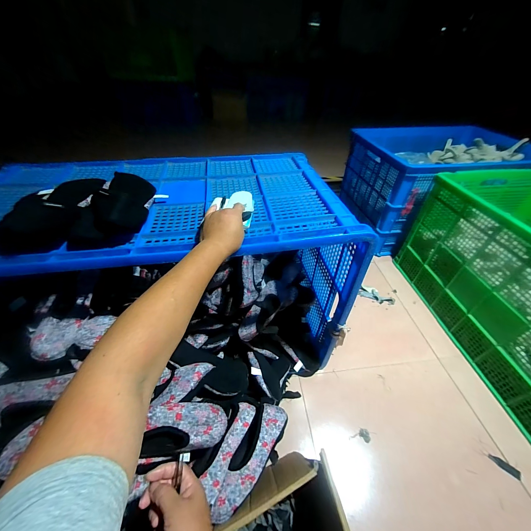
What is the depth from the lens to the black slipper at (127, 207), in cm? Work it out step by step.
Opposite edges: (90, 202), (151, 202)
Real size across the line of sight: about 13.9 cm
Size in the image = 151 - 90 = 61 px
Focal length: about 230 px
Depth = focal length * real size / size in the image = 230 * 13.9 / 61 = 52.4 cm
